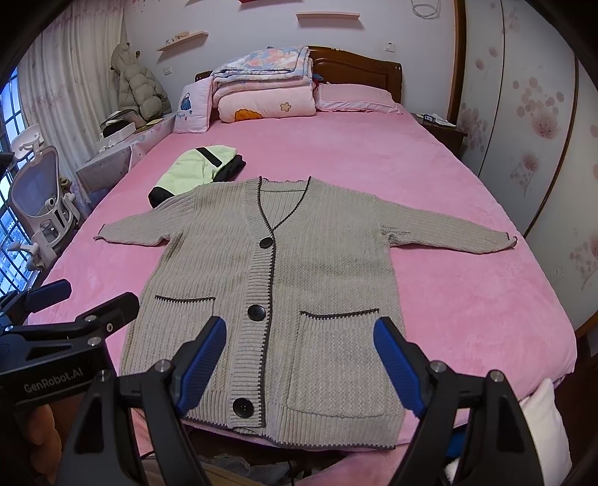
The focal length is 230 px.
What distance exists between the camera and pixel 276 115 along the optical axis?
1211 mm

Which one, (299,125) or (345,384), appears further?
(299,125)

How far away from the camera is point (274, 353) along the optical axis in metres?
0.311

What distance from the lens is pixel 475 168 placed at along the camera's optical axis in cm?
138.7

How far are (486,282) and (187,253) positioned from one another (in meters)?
0.663

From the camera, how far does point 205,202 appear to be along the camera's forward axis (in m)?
0.579

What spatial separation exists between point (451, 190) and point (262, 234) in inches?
24.95

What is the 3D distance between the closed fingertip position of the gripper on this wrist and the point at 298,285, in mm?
274

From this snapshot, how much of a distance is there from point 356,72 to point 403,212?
1600 millimetres

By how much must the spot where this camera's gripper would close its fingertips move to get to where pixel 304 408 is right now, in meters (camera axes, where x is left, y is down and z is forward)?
(-0.004, 0.162, 0.124)

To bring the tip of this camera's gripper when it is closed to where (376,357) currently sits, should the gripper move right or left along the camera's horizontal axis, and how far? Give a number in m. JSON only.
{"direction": "right", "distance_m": 0.108}

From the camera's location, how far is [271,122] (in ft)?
3.802

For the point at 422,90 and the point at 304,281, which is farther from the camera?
the point at 422,90

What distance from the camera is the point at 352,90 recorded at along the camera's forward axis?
134.8cm

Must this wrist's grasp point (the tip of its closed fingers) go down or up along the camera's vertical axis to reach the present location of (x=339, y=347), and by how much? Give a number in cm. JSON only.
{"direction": "down", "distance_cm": 9.5}

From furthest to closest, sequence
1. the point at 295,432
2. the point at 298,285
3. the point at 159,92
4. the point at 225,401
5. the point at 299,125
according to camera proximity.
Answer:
the point at 159,92
the point at 299,125
the point at 298,285
the point at 225,401
the point at 295,432

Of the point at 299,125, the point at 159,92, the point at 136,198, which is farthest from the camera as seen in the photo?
the point at 159,92

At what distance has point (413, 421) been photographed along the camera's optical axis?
231 mm

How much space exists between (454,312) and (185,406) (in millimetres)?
425

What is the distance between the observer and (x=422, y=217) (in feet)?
1.682

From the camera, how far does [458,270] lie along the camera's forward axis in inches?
15.75

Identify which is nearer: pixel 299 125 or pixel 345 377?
pixel 345 377

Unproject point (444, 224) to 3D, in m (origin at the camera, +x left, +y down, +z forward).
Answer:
(-0.365, -0.083, 0.490)

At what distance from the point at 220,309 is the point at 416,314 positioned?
0.335 meters

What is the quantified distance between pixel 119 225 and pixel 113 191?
1.446ft

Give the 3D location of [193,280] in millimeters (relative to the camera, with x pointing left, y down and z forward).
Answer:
(204, 46, 402)

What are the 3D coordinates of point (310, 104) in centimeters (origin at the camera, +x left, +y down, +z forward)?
(-6.0, -92.6, 116.1)
